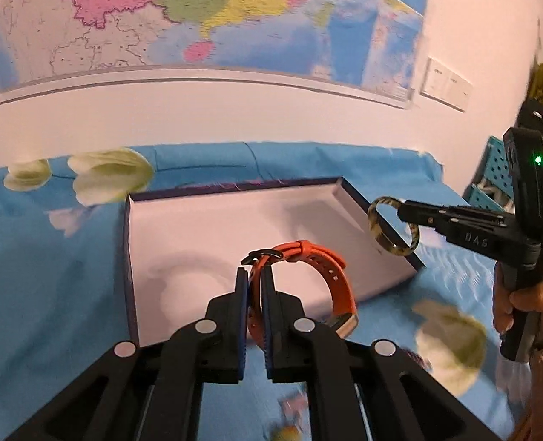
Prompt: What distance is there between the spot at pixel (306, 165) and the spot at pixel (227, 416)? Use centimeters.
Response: 36.8 cm

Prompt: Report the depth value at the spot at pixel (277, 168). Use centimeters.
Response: 39.5 cm

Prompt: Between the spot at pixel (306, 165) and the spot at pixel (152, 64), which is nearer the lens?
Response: the spot at pixel (152, 64)

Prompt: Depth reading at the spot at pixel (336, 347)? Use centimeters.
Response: 6.6 cm

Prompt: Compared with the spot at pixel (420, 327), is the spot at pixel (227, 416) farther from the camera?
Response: no

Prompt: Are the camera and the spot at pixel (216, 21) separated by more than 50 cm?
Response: no

